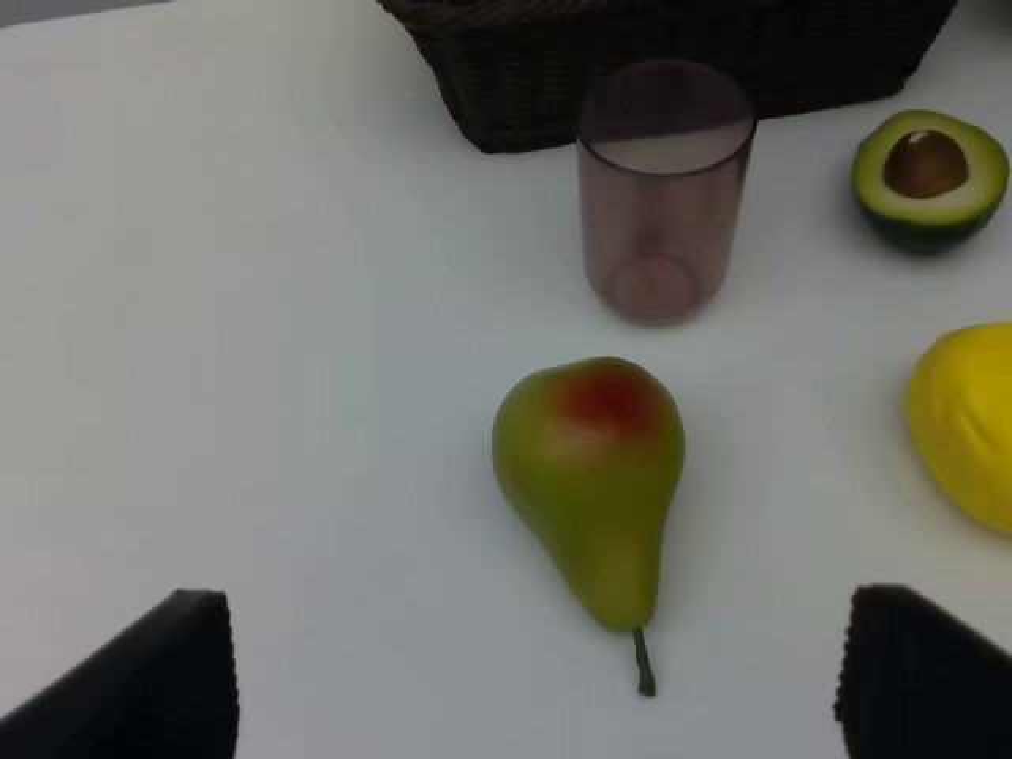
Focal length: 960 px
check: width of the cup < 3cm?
No.
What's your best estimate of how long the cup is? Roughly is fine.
My estimate is 11cm.
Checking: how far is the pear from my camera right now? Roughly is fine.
Roughly 33cm from the viewpoint.
